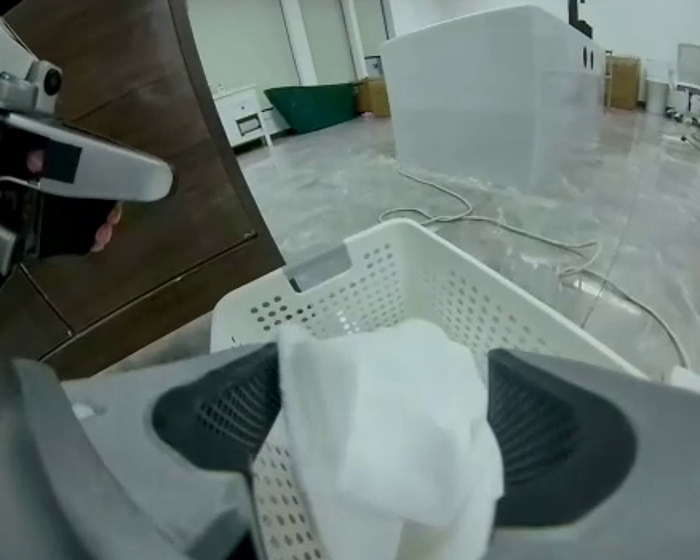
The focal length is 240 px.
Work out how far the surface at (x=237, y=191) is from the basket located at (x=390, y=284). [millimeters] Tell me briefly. Roughly 258 millimeters.
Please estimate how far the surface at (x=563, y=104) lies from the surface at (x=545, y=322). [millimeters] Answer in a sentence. They're about 956 millimeters apart.
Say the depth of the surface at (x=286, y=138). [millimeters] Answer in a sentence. The surface at (x=286, y=138) sits about 2967 millimeters away.
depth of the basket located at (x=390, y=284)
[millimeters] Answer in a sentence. Its depth is about 340 millimeters.
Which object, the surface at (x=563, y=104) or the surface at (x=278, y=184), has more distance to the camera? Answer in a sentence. My answer is the surface at (x=278, y=184).
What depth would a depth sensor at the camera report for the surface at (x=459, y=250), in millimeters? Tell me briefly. Depth: 219 millimeters.
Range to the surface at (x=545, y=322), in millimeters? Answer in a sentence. The depth is 152 millimeters.
